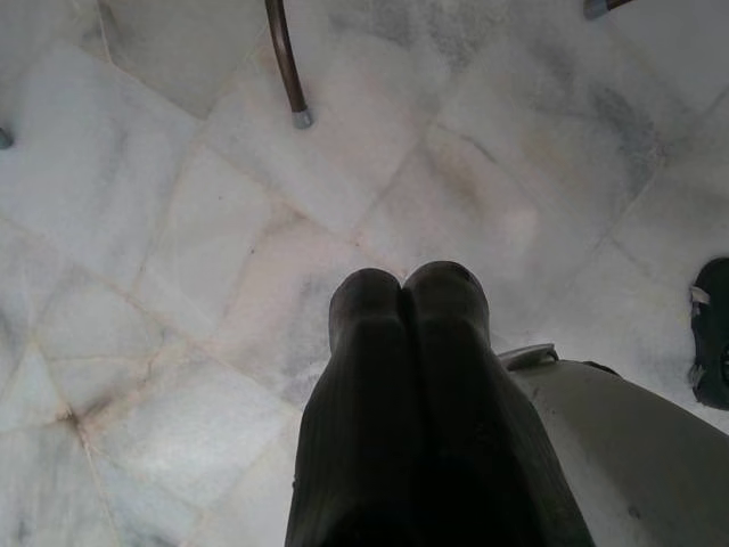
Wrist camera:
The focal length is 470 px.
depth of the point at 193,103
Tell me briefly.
The point at 193,103 sits 659 mm from the camera.
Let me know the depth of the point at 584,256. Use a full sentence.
The distance between the camera and the point at 584,256 comes out to 605 mm.
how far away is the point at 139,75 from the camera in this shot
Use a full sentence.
The camera is separated from the point at 139,75 by 670 mm.
